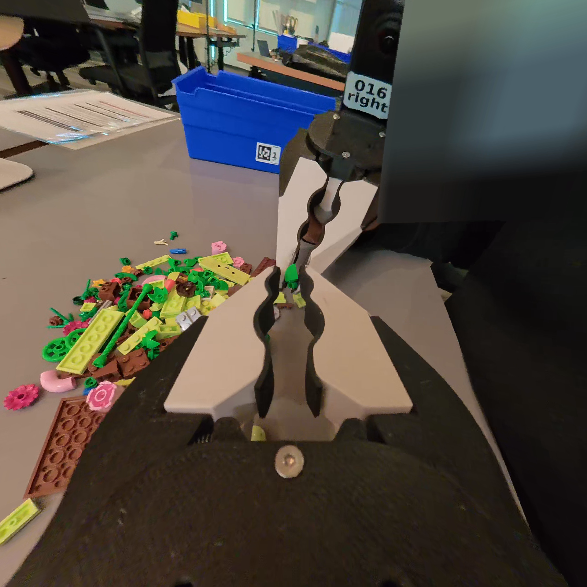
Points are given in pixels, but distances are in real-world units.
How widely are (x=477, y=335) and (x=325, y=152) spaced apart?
222 millimetres

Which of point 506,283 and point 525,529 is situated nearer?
point 525,529

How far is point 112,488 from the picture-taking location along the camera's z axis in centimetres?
4.9

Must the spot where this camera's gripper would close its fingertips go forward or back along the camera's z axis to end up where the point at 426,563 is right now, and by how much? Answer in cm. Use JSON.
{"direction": "back", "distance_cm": 11.4}

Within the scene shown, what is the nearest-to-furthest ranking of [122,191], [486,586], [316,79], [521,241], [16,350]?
[486,586], [16,350], [521,241], [122,191], [316,79]

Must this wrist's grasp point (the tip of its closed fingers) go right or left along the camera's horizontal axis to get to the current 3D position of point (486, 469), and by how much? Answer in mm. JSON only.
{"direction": "right", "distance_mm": 41}

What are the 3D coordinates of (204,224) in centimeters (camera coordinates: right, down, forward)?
(-11.1, -8.7, 30.8)

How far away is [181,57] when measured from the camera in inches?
117.30

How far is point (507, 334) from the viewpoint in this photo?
21.7cm

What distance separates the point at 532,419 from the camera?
173mm

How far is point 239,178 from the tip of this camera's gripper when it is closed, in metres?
0.328

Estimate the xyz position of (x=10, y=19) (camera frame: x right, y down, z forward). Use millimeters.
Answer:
(-265, -257, 231)

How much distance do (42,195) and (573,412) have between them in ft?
1.705

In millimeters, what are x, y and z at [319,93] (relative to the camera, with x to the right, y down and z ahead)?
(147, -1139, 1400)

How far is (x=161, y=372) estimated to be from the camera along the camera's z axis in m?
0.073

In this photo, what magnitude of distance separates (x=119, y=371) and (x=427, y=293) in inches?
12.39

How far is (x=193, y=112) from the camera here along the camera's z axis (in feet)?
1.225

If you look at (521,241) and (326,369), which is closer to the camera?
(326,369)

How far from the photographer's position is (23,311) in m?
0.186

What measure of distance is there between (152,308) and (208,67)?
4495mm

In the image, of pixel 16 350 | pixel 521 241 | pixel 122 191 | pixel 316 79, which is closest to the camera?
pixel 16 350

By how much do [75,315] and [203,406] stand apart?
0.195 metres

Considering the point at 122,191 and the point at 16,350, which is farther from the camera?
the point at 122,191

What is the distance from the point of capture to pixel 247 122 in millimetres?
387

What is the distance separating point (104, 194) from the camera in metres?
0.308

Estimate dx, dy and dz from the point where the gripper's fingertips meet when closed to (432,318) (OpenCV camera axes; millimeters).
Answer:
(153, 42, 119)

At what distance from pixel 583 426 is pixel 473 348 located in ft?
0.300
